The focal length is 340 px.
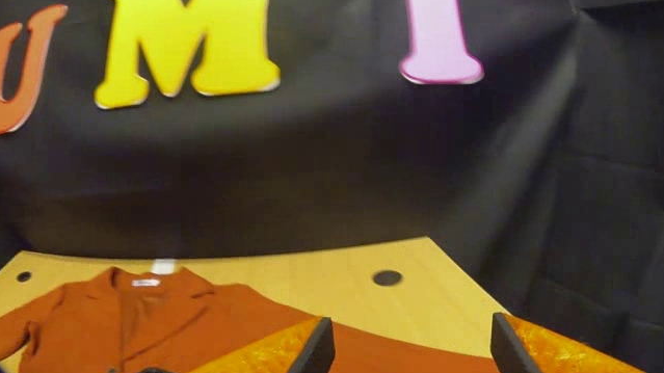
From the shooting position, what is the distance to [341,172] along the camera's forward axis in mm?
613

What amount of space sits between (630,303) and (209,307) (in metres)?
0.839

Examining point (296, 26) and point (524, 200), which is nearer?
point (296, 26)

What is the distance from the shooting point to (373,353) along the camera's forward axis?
372 millimetres

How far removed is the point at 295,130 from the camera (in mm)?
563

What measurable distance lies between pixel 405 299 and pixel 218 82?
1.636ft

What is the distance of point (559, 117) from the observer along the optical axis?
62.8 cm

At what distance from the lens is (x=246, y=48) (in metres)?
0.507

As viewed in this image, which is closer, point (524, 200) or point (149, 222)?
point (149, 222)

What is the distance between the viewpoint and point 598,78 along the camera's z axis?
543 millimetres

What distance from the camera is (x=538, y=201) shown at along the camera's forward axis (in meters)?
0.693

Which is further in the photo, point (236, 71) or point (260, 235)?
point (260, 235)

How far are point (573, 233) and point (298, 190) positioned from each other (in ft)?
2.116

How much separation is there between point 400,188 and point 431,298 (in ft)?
0.854

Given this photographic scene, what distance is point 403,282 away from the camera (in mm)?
541

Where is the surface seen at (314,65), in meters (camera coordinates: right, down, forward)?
(-0.038, -0.229, 0.534)

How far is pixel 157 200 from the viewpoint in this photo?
1.882 ft

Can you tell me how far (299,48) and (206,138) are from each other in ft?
0.763

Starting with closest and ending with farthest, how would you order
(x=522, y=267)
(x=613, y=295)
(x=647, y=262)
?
1. (x=647, y=262)
2. (x=613, y=295)
3. (x=522, y=267)

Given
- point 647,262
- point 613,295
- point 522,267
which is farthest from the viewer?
point 522,267

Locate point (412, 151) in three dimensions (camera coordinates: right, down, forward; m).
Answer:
(0.151, -0.077, 0.619)

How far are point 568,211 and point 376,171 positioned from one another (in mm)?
493

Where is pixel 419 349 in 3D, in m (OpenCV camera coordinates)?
(0.097, 0.237, 0.367)
